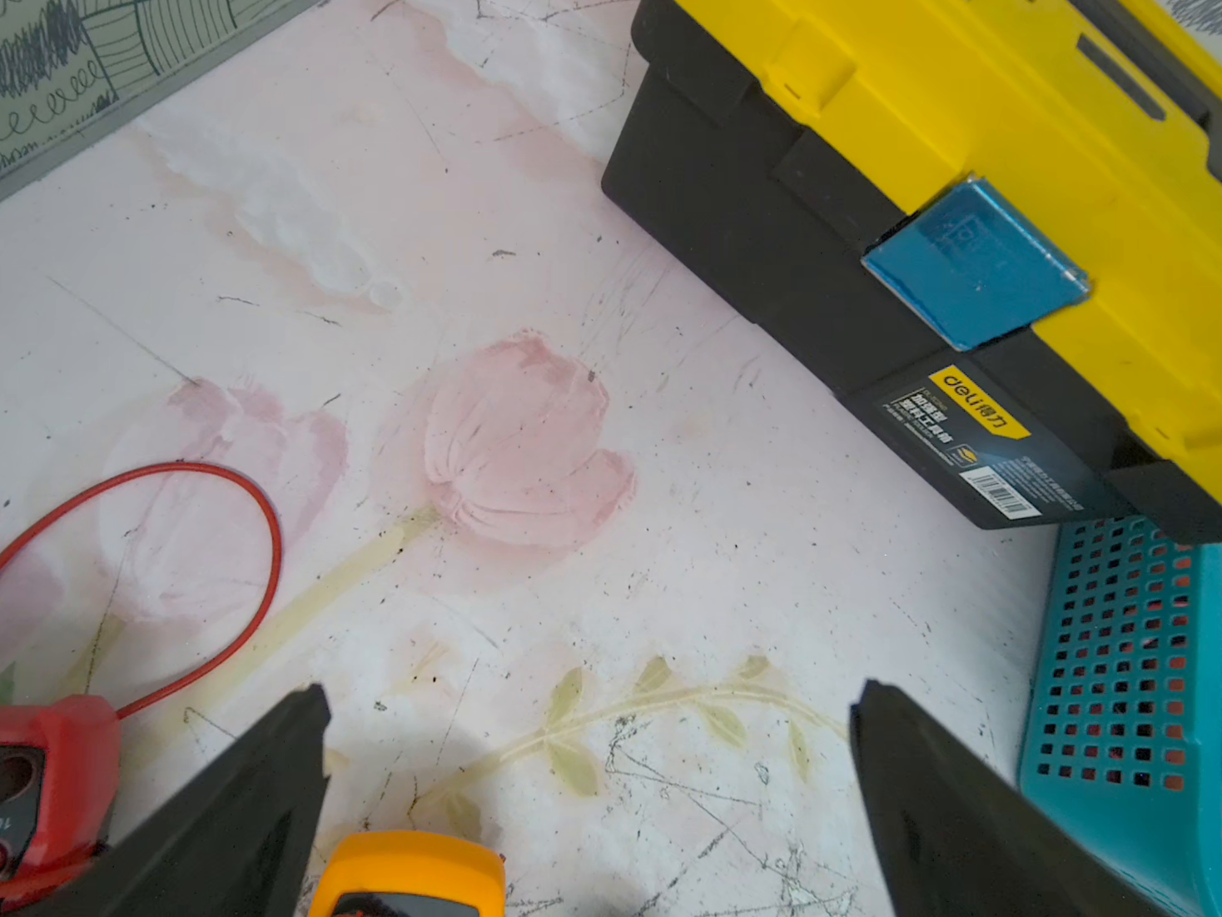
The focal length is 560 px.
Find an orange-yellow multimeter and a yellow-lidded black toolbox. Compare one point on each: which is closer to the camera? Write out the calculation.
Orange-yellow multimeter: pixel (396, 874), depth ≈ 18.7 cm
Yellow-lidded black toolbox: pixel (923, 97), depth ≈ 21.1 cm
Comparison: 18.7 < 21.1
Answer: orange-yellow multimeter
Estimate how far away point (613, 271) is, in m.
0.34
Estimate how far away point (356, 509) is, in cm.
25.6
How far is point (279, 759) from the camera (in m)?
0.08
